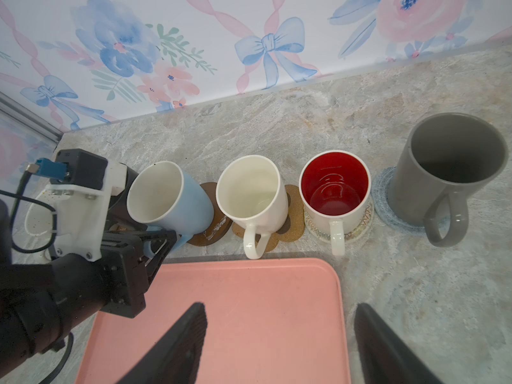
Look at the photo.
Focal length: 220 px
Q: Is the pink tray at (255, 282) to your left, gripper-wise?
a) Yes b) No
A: a)
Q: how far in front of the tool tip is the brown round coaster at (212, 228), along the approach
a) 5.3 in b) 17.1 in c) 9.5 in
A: c)
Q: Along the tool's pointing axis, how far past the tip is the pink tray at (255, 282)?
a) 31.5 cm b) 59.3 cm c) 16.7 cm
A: c)
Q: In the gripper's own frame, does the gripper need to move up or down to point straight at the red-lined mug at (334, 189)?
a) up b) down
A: b)
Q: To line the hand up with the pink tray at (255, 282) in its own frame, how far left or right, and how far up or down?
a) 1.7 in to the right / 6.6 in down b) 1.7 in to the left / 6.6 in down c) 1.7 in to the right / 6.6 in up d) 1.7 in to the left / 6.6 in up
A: b)
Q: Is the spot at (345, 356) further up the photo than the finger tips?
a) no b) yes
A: a)
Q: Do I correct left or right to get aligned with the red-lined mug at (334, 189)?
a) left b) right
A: b)
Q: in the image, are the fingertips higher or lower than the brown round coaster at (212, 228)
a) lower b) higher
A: a)
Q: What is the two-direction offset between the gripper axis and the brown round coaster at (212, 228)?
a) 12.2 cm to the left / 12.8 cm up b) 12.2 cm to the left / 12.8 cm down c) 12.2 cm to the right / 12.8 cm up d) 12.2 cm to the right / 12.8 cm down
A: b)
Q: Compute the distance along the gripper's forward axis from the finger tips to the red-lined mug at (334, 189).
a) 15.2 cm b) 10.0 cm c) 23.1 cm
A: c)
